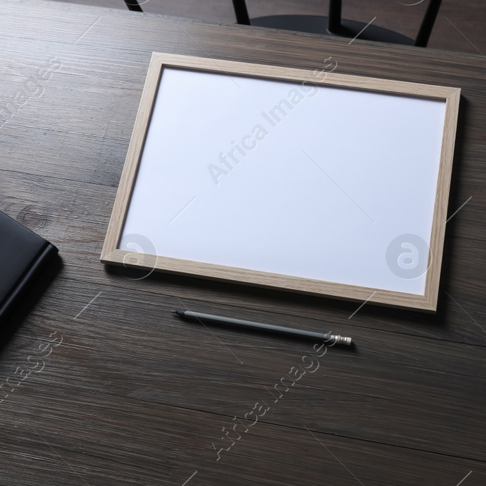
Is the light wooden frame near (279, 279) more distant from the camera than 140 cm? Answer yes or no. no
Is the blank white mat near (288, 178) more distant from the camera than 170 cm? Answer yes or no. no
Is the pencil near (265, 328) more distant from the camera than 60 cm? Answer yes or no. yes
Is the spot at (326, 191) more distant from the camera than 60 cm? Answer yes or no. yes
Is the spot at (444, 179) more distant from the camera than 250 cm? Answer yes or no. no
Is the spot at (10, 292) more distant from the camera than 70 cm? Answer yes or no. yes
